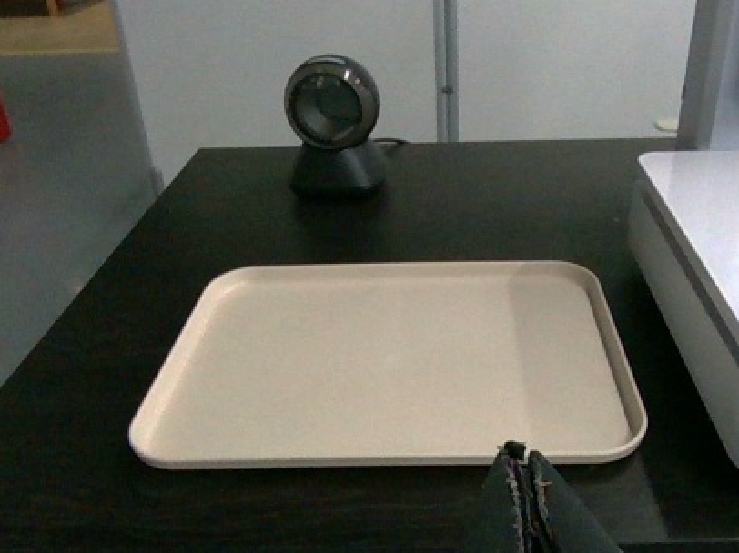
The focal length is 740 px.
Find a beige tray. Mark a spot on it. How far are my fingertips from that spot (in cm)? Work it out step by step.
Where the fingertips would meet: at (515, 465), depth ~ 10.0 cm
Beige tray: at (432, 362), depth ~ 49.2 cm
Ahead = object depth - fingertip depth = 49.2 - 10.0 = 39.2 cm
Right of the fingertips ~ -2.2 cm
Down from the fingertips ~ 1.9 cm
Straight-line distance = sqrt(ahead**2 + right**2 + down**2) = sqrt(39.2**2 + (-2.2)**2 + 1.9**2) = 39.3 cm
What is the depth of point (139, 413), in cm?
44.0
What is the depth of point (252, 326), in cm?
53.7
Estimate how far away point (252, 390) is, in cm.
47.3
